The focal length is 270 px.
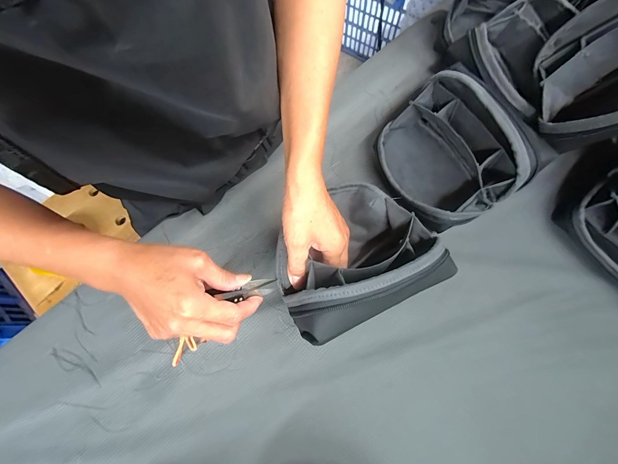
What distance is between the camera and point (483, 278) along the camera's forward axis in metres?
0.346

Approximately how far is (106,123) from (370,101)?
388 mm

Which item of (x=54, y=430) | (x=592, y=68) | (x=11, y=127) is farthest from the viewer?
(x=54, y=430)

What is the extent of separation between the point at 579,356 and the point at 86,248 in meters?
0.531

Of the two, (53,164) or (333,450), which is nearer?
(53,164)

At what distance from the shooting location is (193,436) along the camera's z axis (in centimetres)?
29.7

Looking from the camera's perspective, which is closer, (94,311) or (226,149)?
(226,149)

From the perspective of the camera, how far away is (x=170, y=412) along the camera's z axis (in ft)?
1.019

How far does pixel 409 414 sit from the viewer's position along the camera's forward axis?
0.311 meters

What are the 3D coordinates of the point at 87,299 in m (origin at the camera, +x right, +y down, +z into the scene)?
(-0.287, 0.088, 0.349)

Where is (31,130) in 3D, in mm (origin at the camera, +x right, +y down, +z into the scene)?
(-144, -52, 139)

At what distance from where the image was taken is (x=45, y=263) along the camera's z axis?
0.731 feet

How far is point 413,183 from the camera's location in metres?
0.375

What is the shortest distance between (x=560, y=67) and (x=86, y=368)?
63.8 centimetres

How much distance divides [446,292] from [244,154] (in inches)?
11.79

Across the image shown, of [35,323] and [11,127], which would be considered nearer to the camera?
[11,127]

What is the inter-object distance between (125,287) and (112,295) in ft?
0.579

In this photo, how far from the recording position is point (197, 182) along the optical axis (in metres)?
0.266

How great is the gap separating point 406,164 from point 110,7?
35.6 cm

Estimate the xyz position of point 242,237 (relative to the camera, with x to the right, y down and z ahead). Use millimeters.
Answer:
(-93, 8, 377)

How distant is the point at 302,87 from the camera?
0.780 feet

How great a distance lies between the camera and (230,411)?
0.304m

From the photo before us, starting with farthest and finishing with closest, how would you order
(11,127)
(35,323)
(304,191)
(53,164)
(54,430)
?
(35,323) → (54,430) → (304,191) → (53,164) → (11,127)
